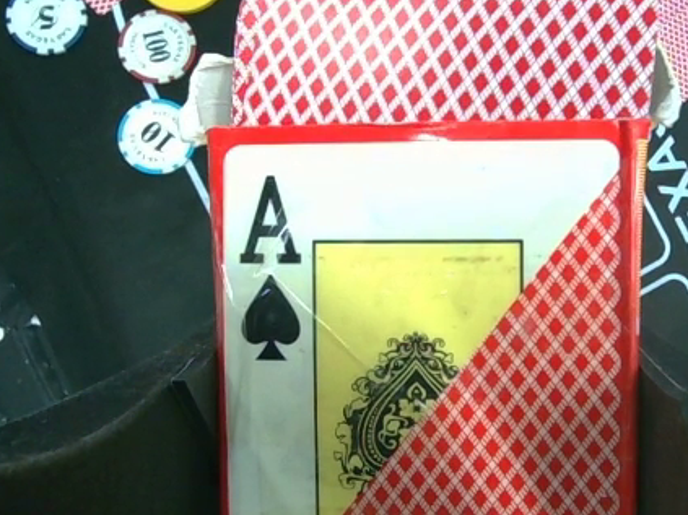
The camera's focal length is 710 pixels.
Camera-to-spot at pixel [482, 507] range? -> ~10.3 cm
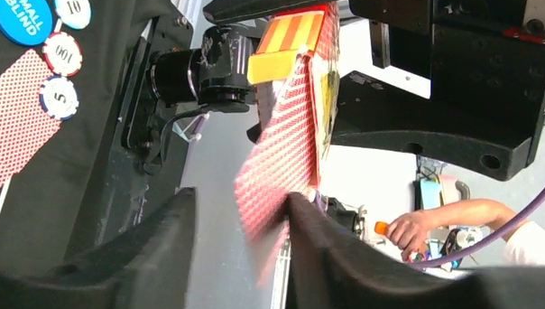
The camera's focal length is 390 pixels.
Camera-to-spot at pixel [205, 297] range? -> ~56.4 cm
